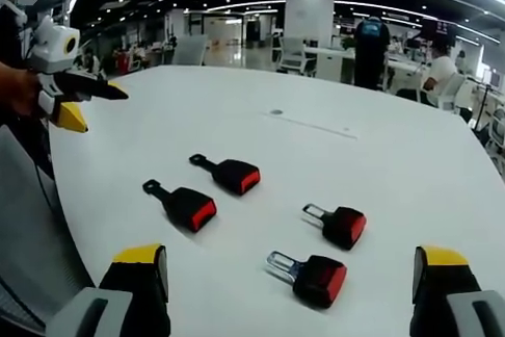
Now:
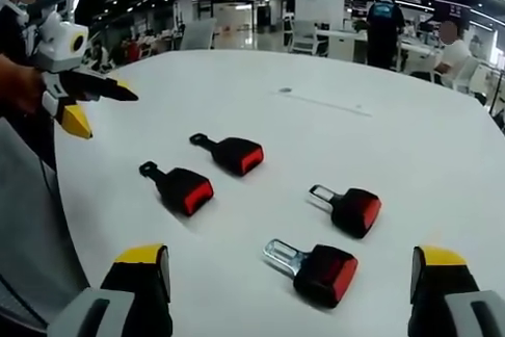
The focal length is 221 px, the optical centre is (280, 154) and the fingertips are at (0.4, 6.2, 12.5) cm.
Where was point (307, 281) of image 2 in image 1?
[305, 286]
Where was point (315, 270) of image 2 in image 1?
[311, 277]
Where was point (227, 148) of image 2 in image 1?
[226, 169]
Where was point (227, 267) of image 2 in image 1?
[231, 277]
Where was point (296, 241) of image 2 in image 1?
[293, 253]
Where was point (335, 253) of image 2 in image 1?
[327, 262]
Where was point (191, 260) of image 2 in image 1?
[196, 270]
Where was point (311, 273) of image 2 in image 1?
[307, 278]
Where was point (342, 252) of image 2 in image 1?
[333, 261]
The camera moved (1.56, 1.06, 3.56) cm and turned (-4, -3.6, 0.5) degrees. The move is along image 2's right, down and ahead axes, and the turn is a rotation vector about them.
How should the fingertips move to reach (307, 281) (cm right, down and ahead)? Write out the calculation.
Same point in image 1: (305, 286)
Lens distortion: too large to triangulate
Depth by eye ≈ 17.4 cm
Right of the camera ≈ 2.4 cm
Down from the camera ≈ 11.5 cm
Offset = (right, down, depth) - fingertips = (2.4, 11.5, 17.4) - (0.4, 6.2, 12.5) = (2.0, 5.3, 4.9) cm
Would closing now pinch that exact spot? no
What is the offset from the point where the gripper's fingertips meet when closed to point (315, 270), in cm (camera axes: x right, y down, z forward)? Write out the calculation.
Same point in image 1: (311, 277)
Lens distortion: too large to triangulate
Depth by eye ≈ 18.0 cm
Right of the camera ≈ 3.2 cm
Down from the camera ≈ 10.7 cm
Offset = (right, down, depth) - fingertips = (3.2, 10.7, 18.0) - (0.4, 6.2, 12.5) = (2.8, 4.5, 5.5) cm
Would closing now pinch that exact spot? no
